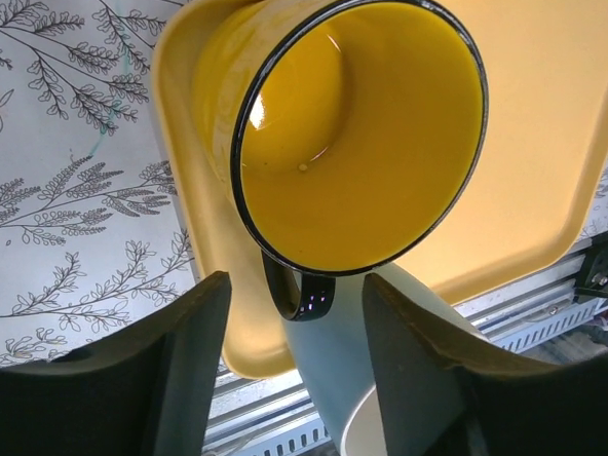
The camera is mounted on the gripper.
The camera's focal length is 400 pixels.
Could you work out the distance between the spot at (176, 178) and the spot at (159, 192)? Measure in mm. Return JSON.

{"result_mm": 20}

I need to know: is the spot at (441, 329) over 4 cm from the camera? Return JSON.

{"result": true}

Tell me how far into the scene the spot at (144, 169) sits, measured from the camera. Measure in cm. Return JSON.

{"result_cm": 18.3}

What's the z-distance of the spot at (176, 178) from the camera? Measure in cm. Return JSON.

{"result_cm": 17.6}

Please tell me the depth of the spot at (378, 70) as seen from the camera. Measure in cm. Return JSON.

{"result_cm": 16.6}

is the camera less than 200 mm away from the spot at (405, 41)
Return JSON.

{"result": true}

